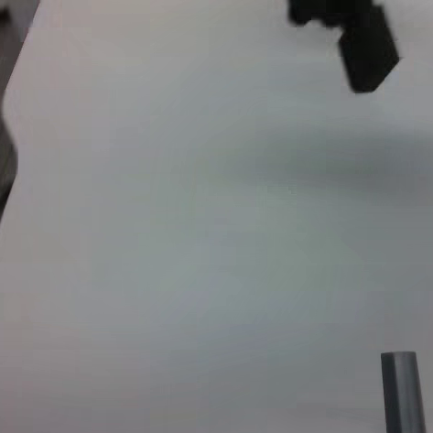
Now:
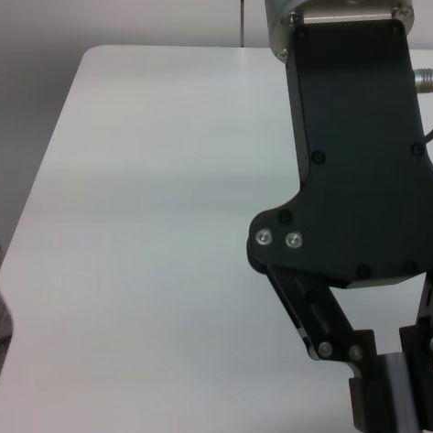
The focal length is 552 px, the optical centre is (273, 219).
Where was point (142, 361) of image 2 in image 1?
[169, 206]
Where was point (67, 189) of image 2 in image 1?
out of view
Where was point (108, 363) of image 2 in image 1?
[129, 205]
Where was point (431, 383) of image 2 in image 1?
moved
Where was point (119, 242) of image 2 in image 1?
[147, 59]
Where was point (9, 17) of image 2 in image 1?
out of view
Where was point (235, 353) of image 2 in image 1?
[278, 207]
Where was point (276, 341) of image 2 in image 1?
[328, 197]
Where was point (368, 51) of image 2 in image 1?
out of view
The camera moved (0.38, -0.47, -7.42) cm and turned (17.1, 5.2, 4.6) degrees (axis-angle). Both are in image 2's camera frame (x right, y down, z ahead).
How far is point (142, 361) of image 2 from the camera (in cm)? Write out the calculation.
Same point in image 1: (169, 206)
Lens distortion: small
Without the rotation = (169, 206) rotated by (-17.1, -5.2, -4.6) degrees = (116, 388)
Disparity in y = 388 - 361 = 27 px
Pixels from centre = 388 - 219 = 169 px
Depth = (focal length * move down - pixels from centre * move ahead) / disparity = (552 * (-0.47) - 169 * (-7.42)) / 27 = (-259.44 - (-1253.98)) / 27 = 994.54 / 27 = 36.8 cm
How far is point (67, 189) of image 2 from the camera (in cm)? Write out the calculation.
Same point in image 1: out of view, so can't triangulate
Depth: about 48.6 cm
